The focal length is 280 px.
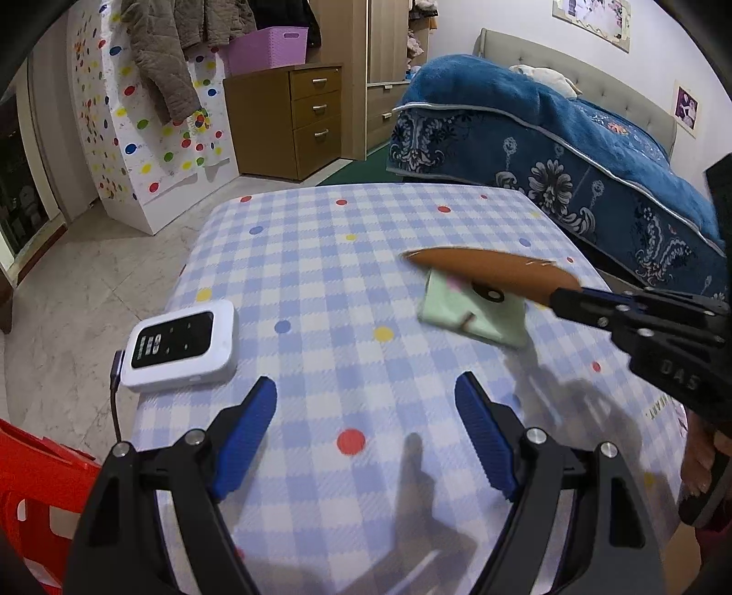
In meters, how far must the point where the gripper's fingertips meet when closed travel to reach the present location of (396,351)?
0.05

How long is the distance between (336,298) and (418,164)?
0.41 metres

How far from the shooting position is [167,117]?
0.73 meters

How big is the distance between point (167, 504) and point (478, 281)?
0.833 ft

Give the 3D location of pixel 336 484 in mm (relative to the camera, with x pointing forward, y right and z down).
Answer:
(122, -15, 88)

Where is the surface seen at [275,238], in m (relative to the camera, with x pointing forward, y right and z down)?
(0.254, -0.086, -0.068)

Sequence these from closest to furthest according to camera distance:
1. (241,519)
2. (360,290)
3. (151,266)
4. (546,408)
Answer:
(241,519) < (546,408) < (360,290) < (151,266)

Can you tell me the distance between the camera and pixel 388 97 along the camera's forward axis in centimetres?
136.6

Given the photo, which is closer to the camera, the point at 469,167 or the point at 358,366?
the point at 358,366

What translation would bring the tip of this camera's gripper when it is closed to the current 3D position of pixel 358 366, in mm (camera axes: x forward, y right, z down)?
(38, -4, 0)

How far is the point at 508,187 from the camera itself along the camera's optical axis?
0.45 meters

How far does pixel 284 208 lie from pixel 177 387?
8.64 inches

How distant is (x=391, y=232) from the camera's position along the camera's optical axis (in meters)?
0.26

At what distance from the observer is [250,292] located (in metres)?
0.21

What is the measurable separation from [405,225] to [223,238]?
0.608 ft

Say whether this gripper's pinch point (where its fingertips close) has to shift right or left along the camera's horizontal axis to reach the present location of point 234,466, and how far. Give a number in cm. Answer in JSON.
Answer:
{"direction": "left", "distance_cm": 4.1}

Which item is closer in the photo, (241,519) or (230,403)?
(241,519)

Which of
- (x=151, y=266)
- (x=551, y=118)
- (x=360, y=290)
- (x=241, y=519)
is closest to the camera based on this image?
(x=241, y=519)

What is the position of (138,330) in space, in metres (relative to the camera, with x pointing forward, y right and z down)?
(0.162, -0.171, 0.016)

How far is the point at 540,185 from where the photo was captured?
411 millimetres

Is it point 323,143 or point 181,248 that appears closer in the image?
point 181,248

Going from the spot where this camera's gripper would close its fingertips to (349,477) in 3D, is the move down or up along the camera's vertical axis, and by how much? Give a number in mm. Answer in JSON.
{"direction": "down", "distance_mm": 50}

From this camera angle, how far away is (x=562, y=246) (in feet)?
0.88

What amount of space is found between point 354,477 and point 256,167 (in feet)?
5.07

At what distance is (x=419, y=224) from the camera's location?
0.27m

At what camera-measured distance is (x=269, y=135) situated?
111.2cm

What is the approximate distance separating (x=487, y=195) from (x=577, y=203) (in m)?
0.25
